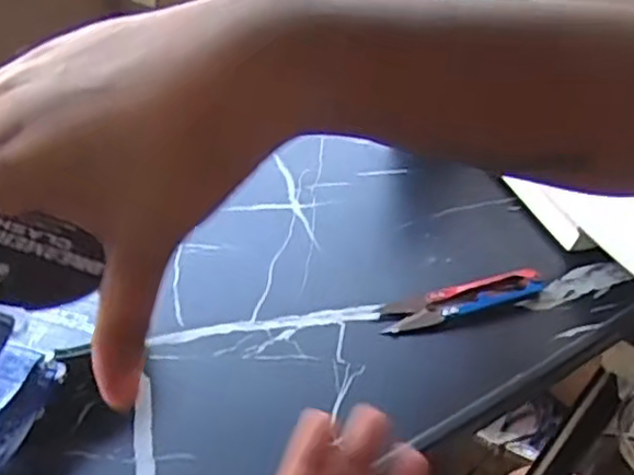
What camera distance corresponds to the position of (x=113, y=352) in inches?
9.74

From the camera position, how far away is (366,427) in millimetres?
280

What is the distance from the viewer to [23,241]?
253 mm

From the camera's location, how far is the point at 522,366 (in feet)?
1.321

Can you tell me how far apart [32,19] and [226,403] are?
1.767 feet

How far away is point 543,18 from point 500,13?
2.2cm

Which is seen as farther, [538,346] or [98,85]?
[538,346]

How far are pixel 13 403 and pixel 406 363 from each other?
0.199 metres

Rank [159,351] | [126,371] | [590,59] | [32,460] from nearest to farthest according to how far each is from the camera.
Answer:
[126,371], [590,59], [32,460], [159,351]

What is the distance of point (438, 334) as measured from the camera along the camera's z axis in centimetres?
41.6

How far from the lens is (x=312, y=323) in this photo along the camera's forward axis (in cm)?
41.9

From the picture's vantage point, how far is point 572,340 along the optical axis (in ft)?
1.359

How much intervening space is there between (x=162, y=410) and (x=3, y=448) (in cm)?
7.4

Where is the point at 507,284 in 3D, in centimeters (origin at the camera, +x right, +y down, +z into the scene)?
(11.3, 2.8, 44.1)

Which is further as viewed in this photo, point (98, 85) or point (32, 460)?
point (32, 460)

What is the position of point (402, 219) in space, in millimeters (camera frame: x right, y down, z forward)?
(56, -12, 489)

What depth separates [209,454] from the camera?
1.147 ft

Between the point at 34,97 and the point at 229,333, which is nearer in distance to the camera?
the point at 34,97

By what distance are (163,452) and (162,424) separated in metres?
0.017

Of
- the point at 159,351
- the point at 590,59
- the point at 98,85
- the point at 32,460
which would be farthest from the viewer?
the point at 159,351

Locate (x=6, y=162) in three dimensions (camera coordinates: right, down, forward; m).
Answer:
(-0.092, -0.022, 0.218)

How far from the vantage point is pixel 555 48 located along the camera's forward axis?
276 millimetres

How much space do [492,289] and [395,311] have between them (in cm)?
6.0
